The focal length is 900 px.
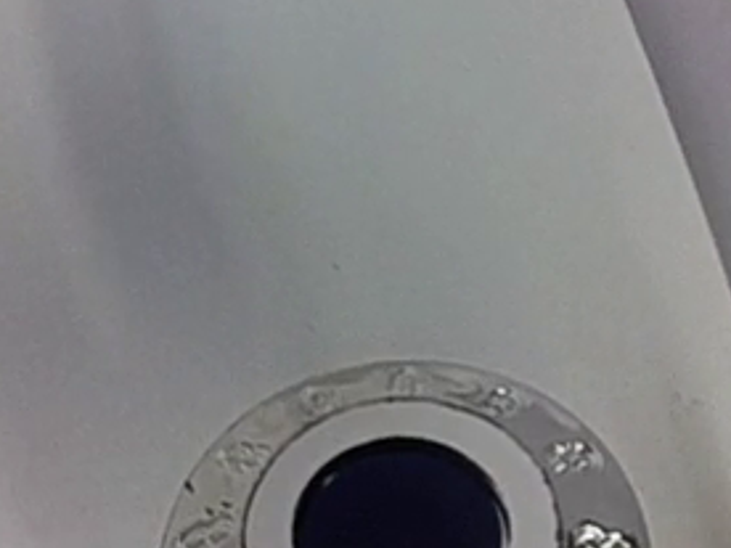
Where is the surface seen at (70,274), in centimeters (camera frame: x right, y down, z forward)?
(-8.9, 0.2, 26.3)

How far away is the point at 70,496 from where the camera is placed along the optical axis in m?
0.24

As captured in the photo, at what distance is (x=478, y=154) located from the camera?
0.45m

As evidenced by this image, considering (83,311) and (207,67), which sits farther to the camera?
(207,67)

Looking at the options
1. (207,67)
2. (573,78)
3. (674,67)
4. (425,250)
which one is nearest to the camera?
(207,67)

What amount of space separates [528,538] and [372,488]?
12 mm

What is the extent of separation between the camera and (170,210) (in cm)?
29.8

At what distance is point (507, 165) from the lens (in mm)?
463

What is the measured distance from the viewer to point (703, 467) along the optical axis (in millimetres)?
536

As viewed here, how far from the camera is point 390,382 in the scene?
7.3 centimetres

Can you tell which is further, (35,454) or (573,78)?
(573,78)

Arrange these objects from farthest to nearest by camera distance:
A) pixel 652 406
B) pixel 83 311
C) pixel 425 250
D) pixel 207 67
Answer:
pixel 652 406
pixel 425 250
pixel 207 67
pixel 83 311

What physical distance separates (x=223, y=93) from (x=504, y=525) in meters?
0.29

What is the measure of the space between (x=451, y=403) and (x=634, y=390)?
1.481 feet

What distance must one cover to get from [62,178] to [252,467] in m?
0.22

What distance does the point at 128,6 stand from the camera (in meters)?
0.31

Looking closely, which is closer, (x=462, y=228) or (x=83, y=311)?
(x=83, y=311)

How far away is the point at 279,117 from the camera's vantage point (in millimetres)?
349

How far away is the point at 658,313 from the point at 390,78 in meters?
0.25

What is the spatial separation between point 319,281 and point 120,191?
8.8cm

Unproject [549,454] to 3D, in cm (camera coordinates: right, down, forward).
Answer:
(1.4, 1.4, 7.0)

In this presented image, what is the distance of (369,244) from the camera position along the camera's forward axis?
1.202ft

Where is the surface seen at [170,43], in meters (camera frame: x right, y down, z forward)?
(-0.072, -0.083, 0.317)
